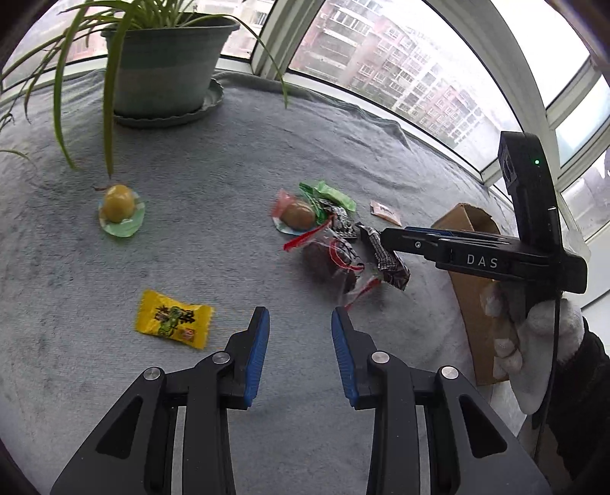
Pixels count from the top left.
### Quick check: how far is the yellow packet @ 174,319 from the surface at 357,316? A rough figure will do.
~14 cm.

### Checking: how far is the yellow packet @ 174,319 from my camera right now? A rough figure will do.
~12 cm.

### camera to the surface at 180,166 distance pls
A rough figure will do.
~18 cm.

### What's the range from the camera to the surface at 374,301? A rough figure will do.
~20 cm.

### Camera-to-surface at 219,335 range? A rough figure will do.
~14 cm.

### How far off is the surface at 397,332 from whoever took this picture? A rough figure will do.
~20 cm.

